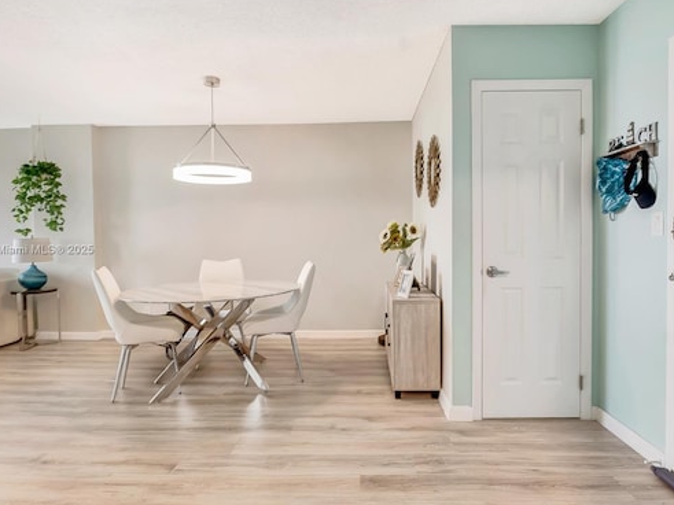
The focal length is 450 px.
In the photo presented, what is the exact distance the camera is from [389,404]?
3050 millimetres

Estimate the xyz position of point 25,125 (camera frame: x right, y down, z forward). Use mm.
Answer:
(-3533, -1444, 5239)

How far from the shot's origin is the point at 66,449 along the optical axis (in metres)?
2.53

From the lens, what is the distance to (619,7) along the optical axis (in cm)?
242

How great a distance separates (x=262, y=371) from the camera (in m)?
3.87

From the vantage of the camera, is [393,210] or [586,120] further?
[393,210]

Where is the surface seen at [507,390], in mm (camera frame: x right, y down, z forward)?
(1063, 859, 2739)

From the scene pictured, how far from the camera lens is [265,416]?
288 cm

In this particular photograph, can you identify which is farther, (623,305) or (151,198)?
(151,198)

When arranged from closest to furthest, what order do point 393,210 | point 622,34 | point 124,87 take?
point 622,34
point 124,87
point 393,210

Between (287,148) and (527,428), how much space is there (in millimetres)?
3744

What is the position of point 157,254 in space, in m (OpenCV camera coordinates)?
(-2.06, 0.02, 5.25)

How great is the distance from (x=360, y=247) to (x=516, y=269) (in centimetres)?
252

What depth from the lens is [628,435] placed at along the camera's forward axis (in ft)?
7.81

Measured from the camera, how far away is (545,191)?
8.79 feet

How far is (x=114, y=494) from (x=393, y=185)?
385 cm

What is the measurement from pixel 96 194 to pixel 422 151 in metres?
3.68

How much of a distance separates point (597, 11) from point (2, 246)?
637 centimetres

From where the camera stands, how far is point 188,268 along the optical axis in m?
5.23

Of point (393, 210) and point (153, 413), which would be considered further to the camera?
point (393, 210)

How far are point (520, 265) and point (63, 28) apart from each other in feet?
10.3

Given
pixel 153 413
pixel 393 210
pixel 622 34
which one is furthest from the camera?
pixel 393 210

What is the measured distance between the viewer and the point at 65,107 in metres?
4.49
